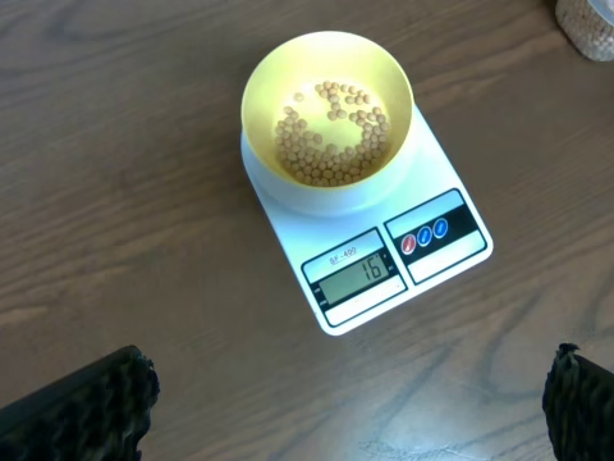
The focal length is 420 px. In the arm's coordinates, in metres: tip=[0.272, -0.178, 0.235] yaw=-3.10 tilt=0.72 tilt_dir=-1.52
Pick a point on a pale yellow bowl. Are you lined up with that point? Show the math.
Pale yellow bowl: at (334, 56)
Spot straight below the gripper: (353, 352)
Gap right in the picture ≈ -0.016 m
Gap up in the picture ≈ 0.215 m
Picture right, in the arm's axes = (cos(yaw), sin(yaw)) = (cos(-3.10), sin(-3.10)) = (-0.999, -0.042)
Picture up, in the arm's axes = (-sin(yaw), cos(yaw)) = (0.042, -0.999)
Move = gap right * picture right + gap up * picture up = -0.016 * (-0.999, -0.042) + 0.215 * (0.042, -0.999) = (0.025, -0.214) m
New position = tip + move = (0.272, -0.178) + (0.025, -0.214) = (0.297, -0.392) m
Distance to move = sqrt(0.025^2 + (-0.214)^2) = 0.215 m
Lined up (within 0.02 m)? 0.215 >= 0.02, so no
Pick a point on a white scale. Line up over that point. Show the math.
White scale: at (374, 255)
Spot straight below the gripper: (353, 352)
Gap right in the picture ≈ 0.015 m
Gap up in the picture ≈ 0.074 m
Picture right, in the arm's axes = (cos(yaw), sin(yaw)) = (cos(-3.10), sin(-3.10)) = (-0.999, -0.042)
Picture up, in the arm's axes = (-sin(yaw), cos(yaw)) = (0.042, -0.999)
Move = gap right * picture right + gap up * picture up = 0.015 * (-0.999, -0.042) + 0.074 * (0.042, -0.999) = (-0.012, -0.075) m
New position = tip + move = (0.272, -0.178) + (-0.012, -0.075) = (0.260, -0.253) m
Distance to move = sqrt((-0.012)^2 + (-0.075)^2) = 0.076 m
Lined up to begin with (within 0.02 m)? 0.076 >= 0.02, so no
